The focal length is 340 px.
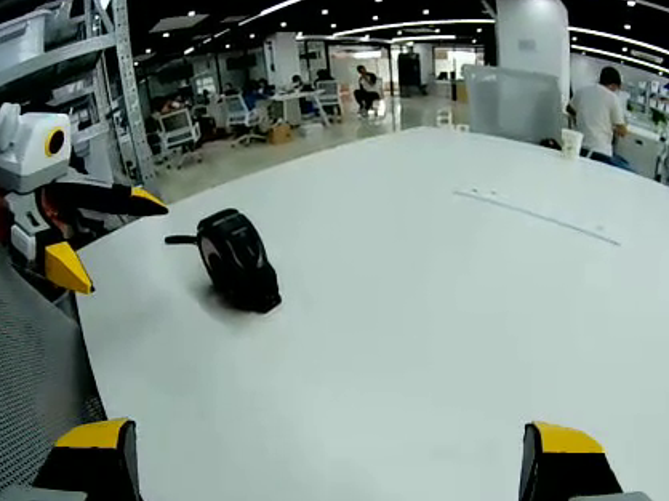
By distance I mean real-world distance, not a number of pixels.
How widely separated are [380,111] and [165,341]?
5.281 m

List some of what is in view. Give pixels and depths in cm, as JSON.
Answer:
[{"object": "tape measure", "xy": [237, 258], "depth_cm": 30.2}]

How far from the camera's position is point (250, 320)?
306 millimetres

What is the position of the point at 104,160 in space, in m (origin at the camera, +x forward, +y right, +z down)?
(1.049, -0.877, -0.349)

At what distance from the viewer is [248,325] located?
30.0 centimetres

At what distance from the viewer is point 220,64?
510.0 cm

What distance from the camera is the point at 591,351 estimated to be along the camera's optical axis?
219 millimetres

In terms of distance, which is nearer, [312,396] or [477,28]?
[312,396]

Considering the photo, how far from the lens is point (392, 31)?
4.892 meters

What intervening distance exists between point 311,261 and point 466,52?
5911 millimetres

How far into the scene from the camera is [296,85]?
521.3 cm

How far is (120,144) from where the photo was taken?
1223 millimetres

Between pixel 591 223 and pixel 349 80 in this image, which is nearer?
pixel 591 223

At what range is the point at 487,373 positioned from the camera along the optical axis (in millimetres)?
224

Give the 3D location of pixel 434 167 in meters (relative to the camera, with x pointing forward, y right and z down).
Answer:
(0.669, 0.208, -0.173)

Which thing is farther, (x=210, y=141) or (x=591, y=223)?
(x=210, y=141)

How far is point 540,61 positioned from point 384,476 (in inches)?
204.52

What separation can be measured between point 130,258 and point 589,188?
0.849 meters
